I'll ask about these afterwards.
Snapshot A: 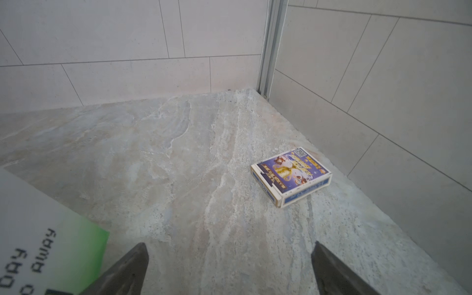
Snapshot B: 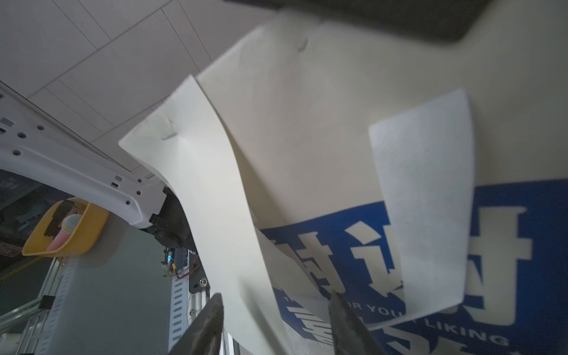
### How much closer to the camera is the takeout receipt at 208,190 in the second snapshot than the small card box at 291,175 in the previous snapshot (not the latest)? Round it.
0.12 m

